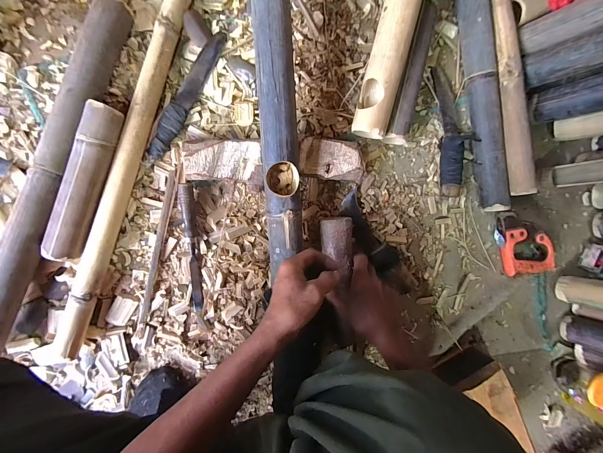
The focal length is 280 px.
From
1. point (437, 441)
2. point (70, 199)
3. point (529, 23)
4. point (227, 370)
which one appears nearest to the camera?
point (437, 441)

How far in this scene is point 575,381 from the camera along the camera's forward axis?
25.82 inches

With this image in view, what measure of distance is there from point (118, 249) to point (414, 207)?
0.60m

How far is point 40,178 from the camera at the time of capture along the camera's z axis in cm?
44.9

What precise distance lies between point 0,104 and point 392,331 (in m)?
0.76

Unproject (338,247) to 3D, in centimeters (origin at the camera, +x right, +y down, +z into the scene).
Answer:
(6.9, 3.9, 53.2)

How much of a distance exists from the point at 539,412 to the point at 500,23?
0.88 m

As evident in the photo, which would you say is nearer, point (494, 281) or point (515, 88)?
point (515, 88)

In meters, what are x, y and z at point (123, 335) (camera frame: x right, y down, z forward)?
(-0.334, 0.205, 0.530)

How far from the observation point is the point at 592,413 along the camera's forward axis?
65.4cm

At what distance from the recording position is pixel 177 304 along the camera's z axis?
1.801 feet

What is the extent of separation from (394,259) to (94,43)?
64.1 cm

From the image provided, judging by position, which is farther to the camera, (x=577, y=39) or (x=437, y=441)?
(x=577, y=39)

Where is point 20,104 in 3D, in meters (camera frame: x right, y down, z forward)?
(-0.485, -0.211, 0.488)

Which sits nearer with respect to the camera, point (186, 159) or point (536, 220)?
point (186, 159)

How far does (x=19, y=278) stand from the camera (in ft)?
1.50

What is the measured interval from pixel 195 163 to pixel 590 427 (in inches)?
43.01

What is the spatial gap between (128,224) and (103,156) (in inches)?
4.97

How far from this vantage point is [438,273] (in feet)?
2.06

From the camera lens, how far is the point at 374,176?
1.969 ft

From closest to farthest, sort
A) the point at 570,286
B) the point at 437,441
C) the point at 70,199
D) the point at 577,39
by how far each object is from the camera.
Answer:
the point at 437,441 → the point at 70,199 → the point at 577,39 → the point at 570,286

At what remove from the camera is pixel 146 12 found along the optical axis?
1.644 ft

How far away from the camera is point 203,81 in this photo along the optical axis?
1.712ft
